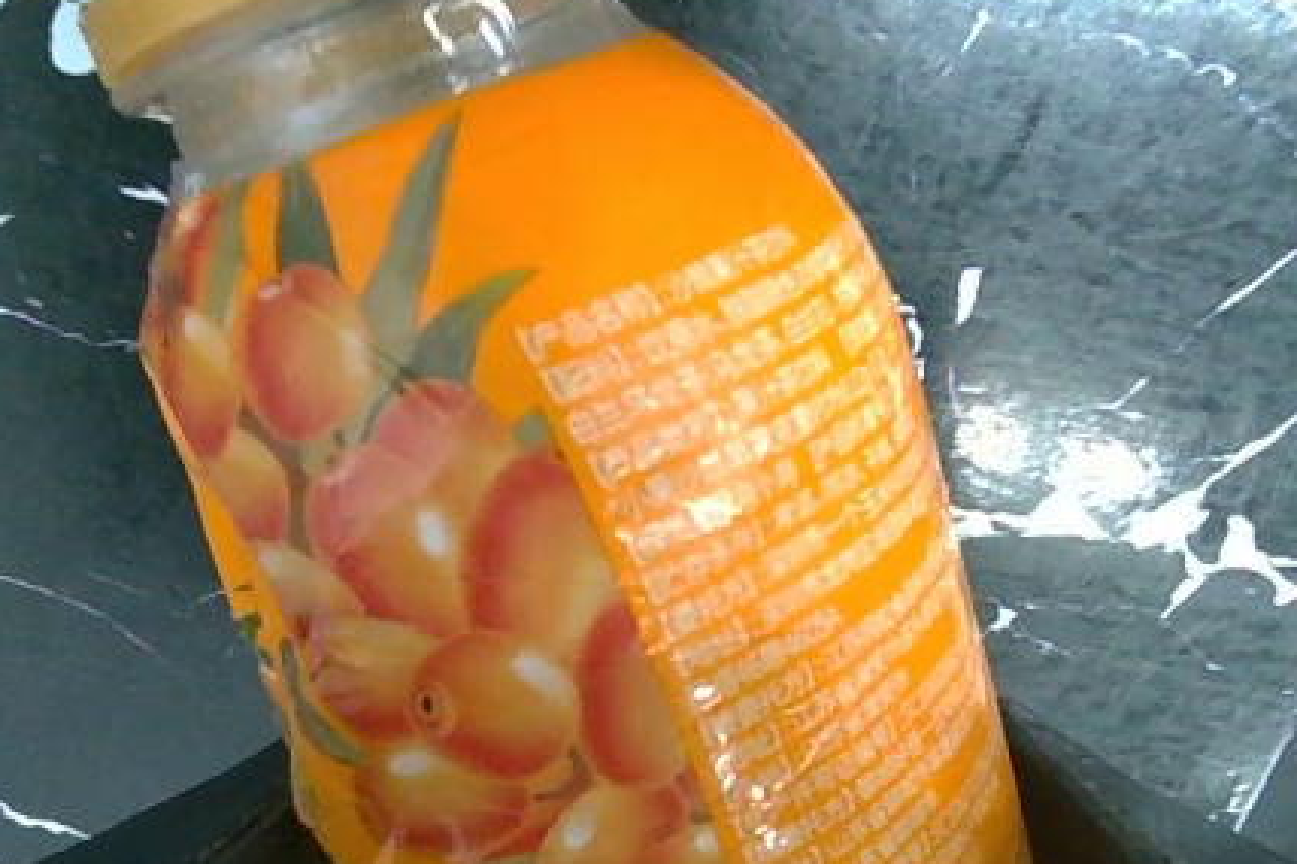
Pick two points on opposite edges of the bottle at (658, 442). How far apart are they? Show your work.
True size ~ 5.3 cm
Opposite edges: (226, 576), (910, 365)
Size in the image = sqrt((910 - 226)**2 + (576 - 365)**2) = 716 px
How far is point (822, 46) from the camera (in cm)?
11.9
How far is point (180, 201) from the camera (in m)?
0.08
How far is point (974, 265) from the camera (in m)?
0.13
